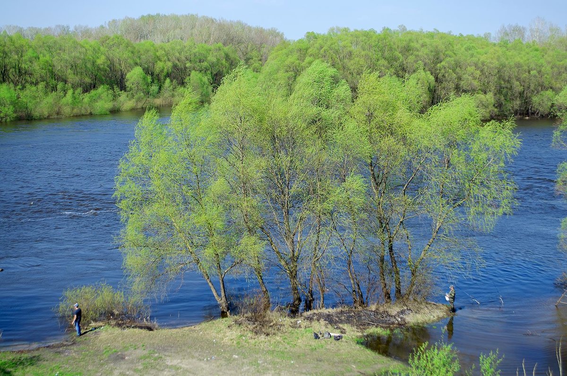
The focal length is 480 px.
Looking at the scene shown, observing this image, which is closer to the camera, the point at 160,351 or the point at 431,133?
the point at 160,351

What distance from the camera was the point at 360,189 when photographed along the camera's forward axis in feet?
79.2

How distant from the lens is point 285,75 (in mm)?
72125

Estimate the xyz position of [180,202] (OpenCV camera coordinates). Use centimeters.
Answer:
(-533, 76, 2497)

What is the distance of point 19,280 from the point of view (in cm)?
2992

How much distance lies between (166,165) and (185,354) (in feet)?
31.2

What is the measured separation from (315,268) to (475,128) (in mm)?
10788

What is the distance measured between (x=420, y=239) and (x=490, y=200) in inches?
439

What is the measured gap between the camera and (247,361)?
19.1m

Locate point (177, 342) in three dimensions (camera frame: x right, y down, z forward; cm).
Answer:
(-464, 676, 2105)

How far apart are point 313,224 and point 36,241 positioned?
2259 cm

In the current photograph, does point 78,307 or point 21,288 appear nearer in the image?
point 78,307

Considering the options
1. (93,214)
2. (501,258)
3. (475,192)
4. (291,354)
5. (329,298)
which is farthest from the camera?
(93,214)

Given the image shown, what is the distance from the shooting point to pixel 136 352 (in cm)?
1967

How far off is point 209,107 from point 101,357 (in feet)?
48.1

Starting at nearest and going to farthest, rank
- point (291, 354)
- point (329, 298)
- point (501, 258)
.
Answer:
point (291, 354) < point (329, 298) < point (501, 258)

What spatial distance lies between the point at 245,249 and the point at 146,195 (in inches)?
248

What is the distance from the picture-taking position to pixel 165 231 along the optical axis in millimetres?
24578

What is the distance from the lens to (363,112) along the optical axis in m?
25.1

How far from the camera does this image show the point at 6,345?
2175 cm

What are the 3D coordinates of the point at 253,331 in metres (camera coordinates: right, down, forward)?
(-1.39, 6.52, 21.91)

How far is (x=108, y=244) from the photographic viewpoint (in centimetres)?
3619

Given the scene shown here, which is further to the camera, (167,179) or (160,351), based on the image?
(167,179)
